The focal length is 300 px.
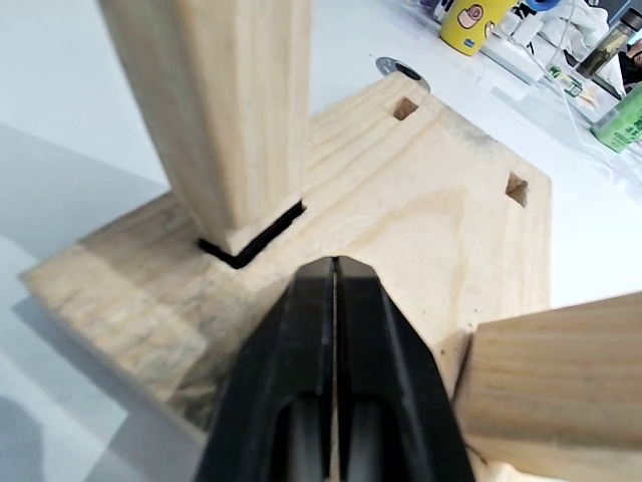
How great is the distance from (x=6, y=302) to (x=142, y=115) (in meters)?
0.072

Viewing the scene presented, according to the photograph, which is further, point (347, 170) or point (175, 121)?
point (347, 170)

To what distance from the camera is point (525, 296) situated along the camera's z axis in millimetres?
129

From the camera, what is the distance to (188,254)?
0.090 m

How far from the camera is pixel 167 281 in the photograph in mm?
84

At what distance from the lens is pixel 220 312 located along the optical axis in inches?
3.30

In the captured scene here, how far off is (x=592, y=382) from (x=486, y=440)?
0.032m

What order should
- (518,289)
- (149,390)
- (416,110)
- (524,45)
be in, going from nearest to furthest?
(149,390), (518,289), (416,110), (524,45)

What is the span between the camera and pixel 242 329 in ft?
0.276

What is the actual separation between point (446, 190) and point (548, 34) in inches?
29.93

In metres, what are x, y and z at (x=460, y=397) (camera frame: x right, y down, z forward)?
(0.044, 0.045, 0.098)

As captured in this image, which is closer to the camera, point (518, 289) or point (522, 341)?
point (522, 341)

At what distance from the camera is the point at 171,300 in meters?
0.082

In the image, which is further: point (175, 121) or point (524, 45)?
point (524, 45)

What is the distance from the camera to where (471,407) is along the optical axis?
0.303 feet

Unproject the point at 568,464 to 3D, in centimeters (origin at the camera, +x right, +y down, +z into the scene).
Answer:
(5.9, 5.0, 7.3)

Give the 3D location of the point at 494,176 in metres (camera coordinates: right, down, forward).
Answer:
(0.095, -0.045, 0.171)

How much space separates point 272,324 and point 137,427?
5.0 cm

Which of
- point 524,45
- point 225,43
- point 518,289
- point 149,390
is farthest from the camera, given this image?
point 524,45

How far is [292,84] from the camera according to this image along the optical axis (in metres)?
0.067

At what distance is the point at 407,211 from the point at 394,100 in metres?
0.089

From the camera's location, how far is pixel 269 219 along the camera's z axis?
0.297 ft
